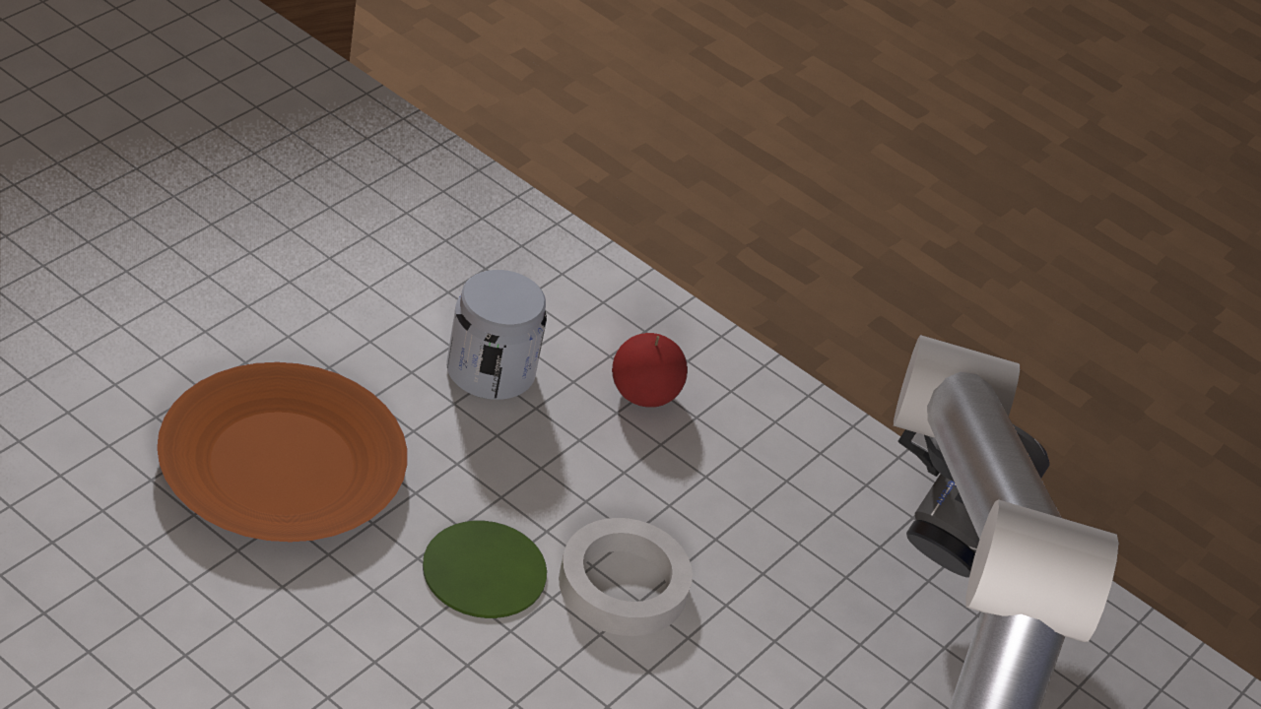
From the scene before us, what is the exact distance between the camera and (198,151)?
2252 millimetres

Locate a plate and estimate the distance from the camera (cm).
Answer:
(282, 451), 197.5 cm

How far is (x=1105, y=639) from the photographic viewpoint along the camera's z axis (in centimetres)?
198.6

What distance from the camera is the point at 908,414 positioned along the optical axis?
1.70 m

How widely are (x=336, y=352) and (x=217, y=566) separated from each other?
0.28m

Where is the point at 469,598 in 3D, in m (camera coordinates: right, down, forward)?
(-0.133, 0.201, 1.891)

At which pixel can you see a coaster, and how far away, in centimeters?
[485,569], 191.7 centimeters

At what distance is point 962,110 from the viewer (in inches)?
148.44

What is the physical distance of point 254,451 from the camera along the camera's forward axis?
1969 mm

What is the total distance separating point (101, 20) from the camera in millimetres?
2378

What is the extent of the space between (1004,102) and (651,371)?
6.248ft

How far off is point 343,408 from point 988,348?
1.54 meters

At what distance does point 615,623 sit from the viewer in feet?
6.19

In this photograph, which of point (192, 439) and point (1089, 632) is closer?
point (1089, 632)

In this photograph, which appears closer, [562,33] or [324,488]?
[324,488]

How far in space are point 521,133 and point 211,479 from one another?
1661mm

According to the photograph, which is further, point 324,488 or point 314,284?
point 314,284

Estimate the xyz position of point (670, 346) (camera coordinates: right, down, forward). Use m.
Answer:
(0.036, -0.008, 2.071)

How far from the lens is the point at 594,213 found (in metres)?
3.42
